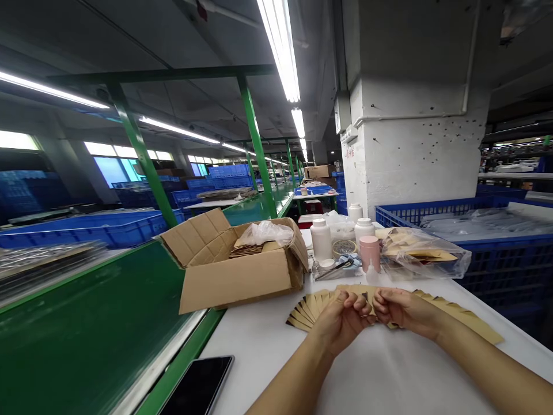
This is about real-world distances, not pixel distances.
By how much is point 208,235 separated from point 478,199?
1582mm

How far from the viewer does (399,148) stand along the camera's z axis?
94.2 centimetres

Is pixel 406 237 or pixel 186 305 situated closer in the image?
pixel 186 305

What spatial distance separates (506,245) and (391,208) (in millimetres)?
624

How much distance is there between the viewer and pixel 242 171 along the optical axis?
314.1 cm

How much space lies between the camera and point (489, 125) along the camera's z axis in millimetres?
1499

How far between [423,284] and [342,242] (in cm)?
29.9

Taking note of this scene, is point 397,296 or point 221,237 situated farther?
point 221,237

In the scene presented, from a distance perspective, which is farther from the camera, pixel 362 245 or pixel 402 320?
pixel 362 245

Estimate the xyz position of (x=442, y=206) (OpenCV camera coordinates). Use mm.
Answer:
(1064, -9, 980)

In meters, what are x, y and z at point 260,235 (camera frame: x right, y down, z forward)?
(-0.045, 0.118, 0.626)

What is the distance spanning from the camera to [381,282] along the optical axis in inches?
18.27

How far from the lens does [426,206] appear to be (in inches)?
39.20

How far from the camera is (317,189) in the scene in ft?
8.259

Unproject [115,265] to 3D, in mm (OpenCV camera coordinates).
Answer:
(-785, 391, 1183)

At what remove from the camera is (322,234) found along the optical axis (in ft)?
2.000

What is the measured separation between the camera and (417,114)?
0.852m

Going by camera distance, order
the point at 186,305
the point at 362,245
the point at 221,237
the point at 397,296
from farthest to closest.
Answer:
the point at 221,237 > the point at 362,245 > the point at 186,305 > the point at 397,296

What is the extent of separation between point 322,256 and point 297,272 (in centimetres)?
17.7

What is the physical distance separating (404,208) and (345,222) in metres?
0.645

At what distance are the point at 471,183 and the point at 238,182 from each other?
2991 millimetres

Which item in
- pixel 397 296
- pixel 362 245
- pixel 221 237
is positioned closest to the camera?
pixel 397 296

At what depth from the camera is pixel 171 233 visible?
50.0 cm
